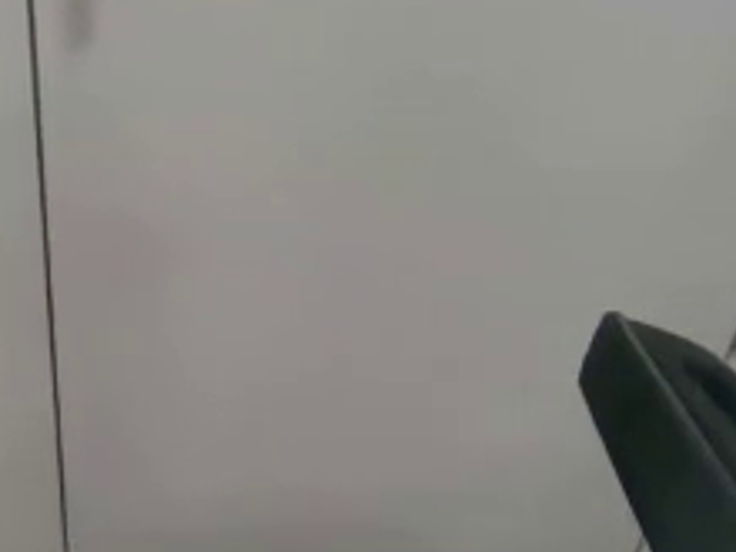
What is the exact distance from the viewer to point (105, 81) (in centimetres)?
52.4

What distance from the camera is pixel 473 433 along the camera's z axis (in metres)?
0.703

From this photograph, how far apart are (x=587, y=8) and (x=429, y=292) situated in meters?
0.169

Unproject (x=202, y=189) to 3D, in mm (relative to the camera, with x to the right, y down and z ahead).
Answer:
(-87, -46, 568)

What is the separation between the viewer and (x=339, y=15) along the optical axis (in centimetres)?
53.1

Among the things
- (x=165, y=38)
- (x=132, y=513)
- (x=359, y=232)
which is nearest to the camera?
(x=165, y=38)

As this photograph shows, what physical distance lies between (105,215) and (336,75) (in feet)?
0.453

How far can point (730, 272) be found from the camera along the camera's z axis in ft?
2.182

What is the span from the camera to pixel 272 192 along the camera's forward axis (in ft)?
1.894

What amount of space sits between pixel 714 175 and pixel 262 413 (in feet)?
0.915

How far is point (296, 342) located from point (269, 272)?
0.176 ft

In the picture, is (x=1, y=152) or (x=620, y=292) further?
(x=620, y=292)

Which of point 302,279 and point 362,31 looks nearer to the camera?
point 362,31

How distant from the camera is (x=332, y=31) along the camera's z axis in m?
0.535

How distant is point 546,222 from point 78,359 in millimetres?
272

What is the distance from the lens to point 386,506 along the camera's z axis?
728 mm

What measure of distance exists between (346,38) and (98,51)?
11.9 centimetres

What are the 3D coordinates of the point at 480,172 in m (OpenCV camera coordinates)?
(0.055, -0.052, 0.595)

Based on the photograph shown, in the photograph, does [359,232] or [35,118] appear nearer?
[35,118]

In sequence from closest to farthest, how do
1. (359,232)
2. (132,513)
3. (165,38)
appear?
1. (165,38)
2. (359,232)
3. (132,513)

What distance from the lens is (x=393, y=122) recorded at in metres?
0.569

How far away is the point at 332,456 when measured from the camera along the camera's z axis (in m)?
0.694

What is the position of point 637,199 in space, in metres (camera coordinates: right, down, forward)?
(0.138, -0.038, 0.624)
